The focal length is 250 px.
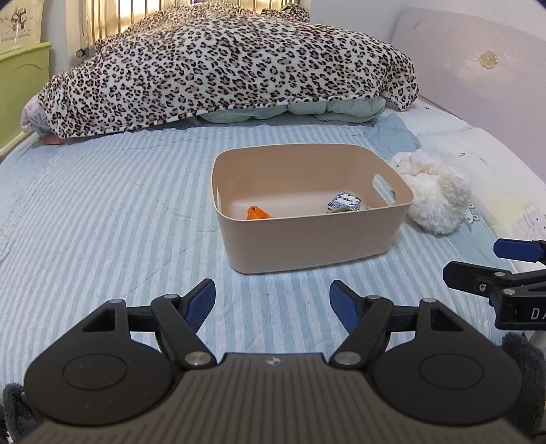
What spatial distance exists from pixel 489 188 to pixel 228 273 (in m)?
0.671

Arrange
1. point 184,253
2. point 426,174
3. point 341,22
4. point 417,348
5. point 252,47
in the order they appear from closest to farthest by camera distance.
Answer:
point 417,348, point 184,253, point 426,174, point 252,47, point 341,22

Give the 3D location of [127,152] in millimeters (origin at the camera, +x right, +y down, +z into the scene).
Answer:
(-419, -201, 622)

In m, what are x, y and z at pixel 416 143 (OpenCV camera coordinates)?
(0.465, -0.262, 0.715)

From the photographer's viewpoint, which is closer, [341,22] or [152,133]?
[152,133]

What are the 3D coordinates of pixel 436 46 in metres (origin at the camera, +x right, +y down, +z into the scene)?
(0.813, -0.880, 0.846)

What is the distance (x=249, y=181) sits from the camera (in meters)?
0.472

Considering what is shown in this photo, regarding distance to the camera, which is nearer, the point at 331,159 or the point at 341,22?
the point at 331,159

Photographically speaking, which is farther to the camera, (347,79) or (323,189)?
(347,79)

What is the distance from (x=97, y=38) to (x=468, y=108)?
222.6 centimetres

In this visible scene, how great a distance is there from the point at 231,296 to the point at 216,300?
0.82 inches

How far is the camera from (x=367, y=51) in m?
0.675

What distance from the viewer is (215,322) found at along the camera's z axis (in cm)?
30.4

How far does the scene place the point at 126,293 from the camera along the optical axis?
31.7 centimetres

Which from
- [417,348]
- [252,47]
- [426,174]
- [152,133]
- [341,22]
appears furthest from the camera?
[341,22]

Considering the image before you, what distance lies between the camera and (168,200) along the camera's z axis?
475mm

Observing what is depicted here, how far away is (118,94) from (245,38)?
44.4 cm

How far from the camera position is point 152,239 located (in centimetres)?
39.8

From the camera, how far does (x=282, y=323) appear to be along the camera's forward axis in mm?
312

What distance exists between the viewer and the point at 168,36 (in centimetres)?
64.1

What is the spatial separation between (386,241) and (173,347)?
14.64 inches

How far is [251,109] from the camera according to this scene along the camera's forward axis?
776 millimetres

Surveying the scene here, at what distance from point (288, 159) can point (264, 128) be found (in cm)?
36.3
